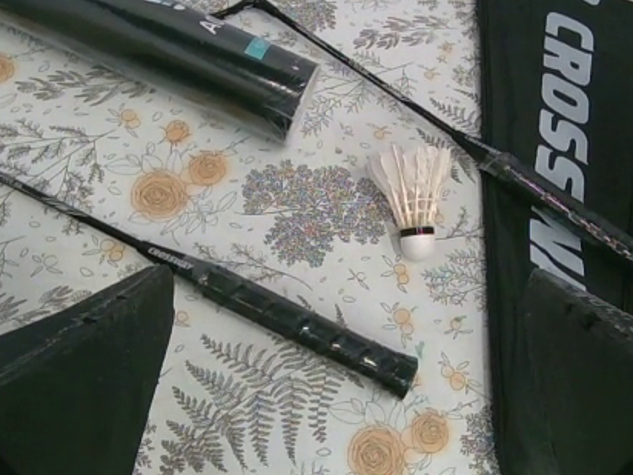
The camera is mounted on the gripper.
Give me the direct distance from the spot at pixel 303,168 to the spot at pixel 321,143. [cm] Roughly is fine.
3 centimetres.
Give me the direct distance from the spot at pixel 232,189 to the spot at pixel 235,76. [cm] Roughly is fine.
8 centimetres.
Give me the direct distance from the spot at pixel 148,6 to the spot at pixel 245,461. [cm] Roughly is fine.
32 centimetres.
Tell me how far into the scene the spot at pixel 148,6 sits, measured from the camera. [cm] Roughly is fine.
43 centimetres.
